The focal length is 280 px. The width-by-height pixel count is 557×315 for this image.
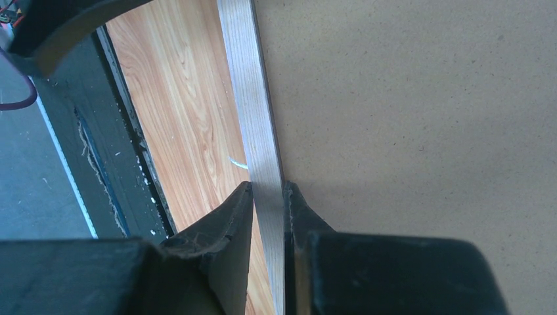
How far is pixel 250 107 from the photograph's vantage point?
0.141m

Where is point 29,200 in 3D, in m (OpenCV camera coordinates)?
(-0.370, 0.067, 0.419)

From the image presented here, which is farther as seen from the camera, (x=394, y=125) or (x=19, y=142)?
(x=19, y=142)

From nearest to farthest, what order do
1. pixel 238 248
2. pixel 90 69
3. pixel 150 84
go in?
pixel 238 248, pixel 150 84, pixel 90 69

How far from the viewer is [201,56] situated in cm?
27.4

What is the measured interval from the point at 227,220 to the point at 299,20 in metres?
0.114

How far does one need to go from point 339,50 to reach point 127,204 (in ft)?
1.050

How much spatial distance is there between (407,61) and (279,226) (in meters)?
0.113

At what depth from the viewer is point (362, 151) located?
0.169 m

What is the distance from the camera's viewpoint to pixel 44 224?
418mm

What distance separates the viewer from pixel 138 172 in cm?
33.5

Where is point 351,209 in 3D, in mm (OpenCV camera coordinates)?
(48, 34, 178)

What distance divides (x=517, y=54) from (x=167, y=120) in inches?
11.48

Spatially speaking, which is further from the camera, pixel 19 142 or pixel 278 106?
pixel 19 142

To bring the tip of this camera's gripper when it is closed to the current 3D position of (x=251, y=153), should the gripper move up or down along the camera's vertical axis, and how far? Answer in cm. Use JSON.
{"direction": "up", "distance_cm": 1.9}

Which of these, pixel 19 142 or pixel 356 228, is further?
pixel 19 142

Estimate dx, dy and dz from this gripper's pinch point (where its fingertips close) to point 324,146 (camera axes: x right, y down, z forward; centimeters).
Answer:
(3.5, -2.4, 2.0)

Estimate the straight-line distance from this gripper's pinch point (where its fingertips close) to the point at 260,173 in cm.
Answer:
0.9

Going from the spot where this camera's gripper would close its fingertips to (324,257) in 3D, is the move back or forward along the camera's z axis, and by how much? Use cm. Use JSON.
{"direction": "back", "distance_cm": 11.5}

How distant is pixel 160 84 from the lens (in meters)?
0.297

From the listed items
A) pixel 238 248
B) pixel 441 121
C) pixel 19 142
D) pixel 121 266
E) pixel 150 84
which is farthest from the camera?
pixel 19 142

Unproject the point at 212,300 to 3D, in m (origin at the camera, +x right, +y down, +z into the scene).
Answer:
(-0.014, 0.033, 0.063)

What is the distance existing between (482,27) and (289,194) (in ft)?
0.437

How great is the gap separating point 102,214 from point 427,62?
0.399 m

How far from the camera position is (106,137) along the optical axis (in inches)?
13.39

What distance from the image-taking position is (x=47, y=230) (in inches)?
16.46

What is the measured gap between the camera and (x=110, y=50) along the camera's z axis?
31.3 cm
